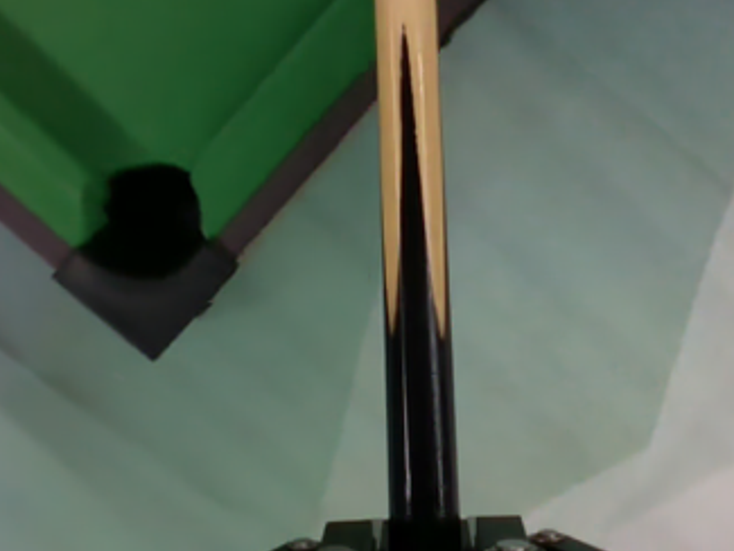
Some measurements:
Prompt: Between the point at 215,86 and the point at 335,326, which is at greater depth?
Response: the point at 335,326

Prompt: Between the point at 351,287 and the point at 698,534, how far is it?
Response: 16.6 cm

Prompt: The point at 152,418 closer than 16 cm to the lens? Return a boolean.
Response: false

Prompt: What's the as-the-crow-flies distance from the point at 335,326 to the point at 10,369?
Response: 12.2 cm

